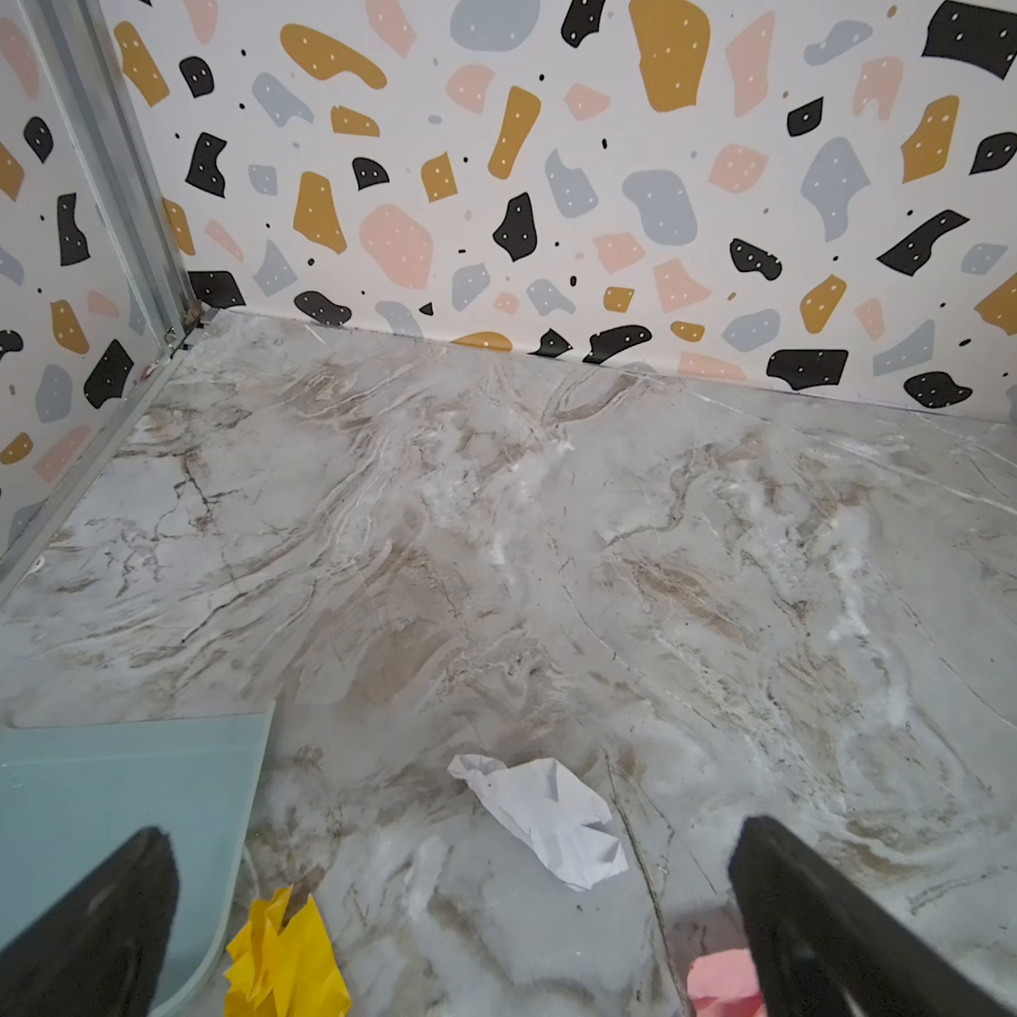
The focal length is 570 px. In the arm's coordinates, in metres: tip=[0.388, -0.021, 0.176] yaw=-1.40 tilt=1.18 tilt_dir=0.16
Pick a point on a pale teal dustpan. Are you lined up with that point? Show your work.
Pale teal dustpan: pixel (63, 789)
Going straight down, the gripper lands at: (432, 983)
Gap right in the picture ≈ -0.165 m
Gap up in the picture ≈ 0.067 m
Picture right, in the arm's axes = (cos(yaw), sin(yaw)) = (cos(-1.40), sin(-1.40)) = (0.170, -0.985)
Picture up, in the arm's axes = (-sin(yaw), cos(yaw)) = (0.985, 0.170)
Move = gap right * picture right + gap up * picture up = -0.165 * (0.170, -0.985) + 0.067 * (0.985, 0.170) = (0.038, 0.174) m
Target = tip + move = (0.388, -0.021) + (0.038, 0.174) = (0.426, 0.153) m
Distance to move = sqrt(0.038^2 + 0.174^2) = 0.178 m
Lined up (within 0.02 m)? 0.178 >= 0.02, so no
